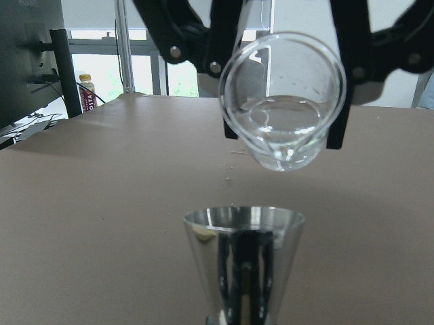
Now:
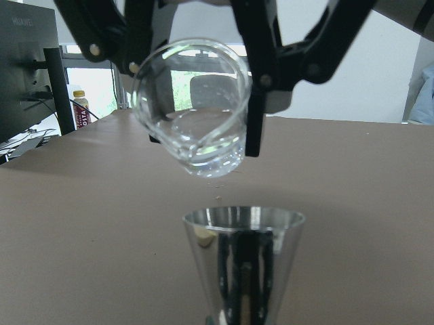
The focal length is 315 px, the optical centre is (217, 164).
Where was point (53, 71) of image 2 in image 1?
[59, 53]
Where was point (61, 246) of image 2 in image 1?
[71, 225]
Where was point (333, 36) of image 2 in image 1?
out of view
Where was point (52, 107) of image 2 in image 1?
[59, 90]
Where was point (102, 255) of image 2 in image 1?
[113, 234]
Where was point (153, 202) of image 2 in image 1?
[162, 183]
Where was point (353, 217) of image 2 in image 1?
[364, 200]
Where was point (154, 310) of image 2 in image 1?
[165, 287]
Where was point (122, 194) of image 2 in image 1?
[131, 176]
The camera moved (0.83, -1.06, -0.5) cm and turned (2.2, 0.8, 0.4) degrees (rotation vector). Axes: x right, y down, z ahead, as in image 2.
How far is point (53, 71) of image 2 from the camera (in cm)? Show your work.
In image 1: (59, 53)
Lens distortion: small
With the camera's turn undone = (59, 53) rotated by (-2.2, -0.8, -0.4) degrees = (55, 67)
Shift in y = 67 − 71 = -4 px, too small to triangulate
Depth by eye ≈ 85.6 cm
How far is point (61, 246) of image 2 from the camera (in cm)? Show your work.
In image 1: (71, 225)
Lens distortion: small
With the camera's turn undone = (71, 225) rotated by (-2.2, -0.8, -0.4) degrees = (65, 239)
Shift in y = 239 − 246 = -7 px, too small to triangulate
Depth by eye ≈ 42.7 cm
